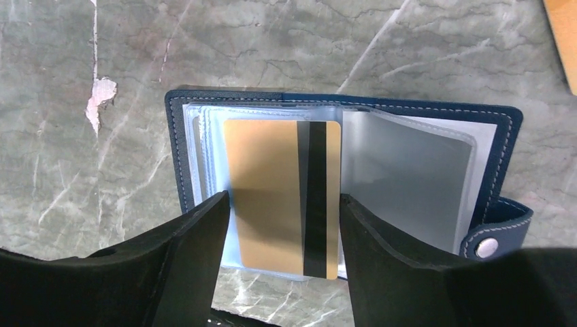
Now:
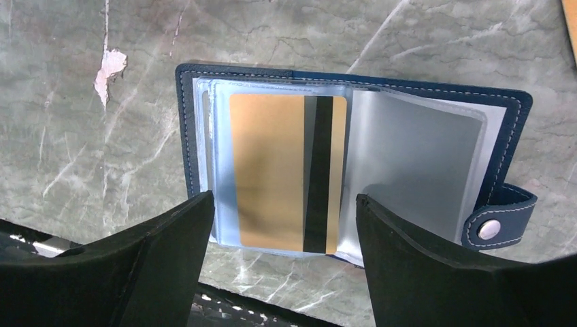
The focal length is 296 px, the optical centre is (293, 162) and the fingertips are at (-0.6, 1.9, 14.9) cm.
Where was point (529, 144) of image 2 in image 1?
[524, 157]
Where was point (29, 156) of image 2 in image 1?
[23, 184]
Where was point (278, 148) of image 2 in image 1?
[274, 173]
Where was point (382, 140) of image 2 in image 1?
[374, 160]
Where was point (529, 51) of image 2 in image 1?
[518, 66]
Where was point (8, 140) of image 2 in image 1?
[2, 169]
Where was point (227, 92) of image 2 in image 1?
[221, 119]
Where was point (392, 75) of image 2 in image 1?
[382, 94]
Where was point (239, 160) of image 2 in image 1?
[235, 185]
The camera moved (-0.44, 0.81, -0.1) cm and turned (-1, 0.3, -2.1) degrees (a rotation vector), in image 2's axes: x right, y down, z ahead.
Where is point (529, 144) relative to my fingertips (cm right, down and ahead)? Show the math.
Match in image 1: (524, 157)
Lens distortion: small
With the camera's turn undone = (524, 157) rotated by (1, -0.3, 2.1) degrees = (522, 160)
Parallax in y = 160 - 144 = 16 px
Pixels from centre = 160 - 162 = -2 px
Depth = (focal length · move down - pixels from centre · move ahead) / parallax = (296 · 0.81 - (-2) · (-0.1)) / 16 = (239.76 - 0.2) / 16 = 239.56 / 16 = 15.0 cm
Right of the camera = (x - centre x) · depth / focal length = (529 - 293) · 15.0 / 296 = 12.0 cm
Down from the camera = (y - centre y) · depth / focal length = (144 - 162) · 15.0 / 296 = -0.9 cm
From the fingertips = (right, down, depth) - fingertips = (12.0, -0.9, 15.0) - (-0.6, 1.9, 14.9) = (12.6, -2.8, 0.1) cm
Would closing now pinch that exact spot? no
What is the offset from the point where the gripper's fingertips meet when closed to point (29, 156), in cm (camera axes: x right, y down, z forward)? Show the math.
Match in image 1: (23, 184)
Lens distortion: small
With the camera's turn undone = (23, 184) rotated by (1, -0.3, 2.1) degrees = (20, 169)
Parallax in y = 169 - 156 = 13 px
Pixels from centre = 169 - 162 = 7 px
Depth = (focal length · move down - pixels from centre · move ahead) / parallax = (296 · 0.81 - 7 · (-0.1)) / 13 = (239.76 - (-0.7)) / 13 = 240.46 / 13 = 18.5 cm
Right of the camera ≈ -16.7 cm
Down from the camera ≈ -0.4 cm
From the fingertips = (right, down, depth) - fingertips = (-16.7, -0.4, 18.5) - (-0.6, 1.9, 14.9) = (-16.1, -2.3, 3.6) cm
Would closing now pinch that exact spot? no
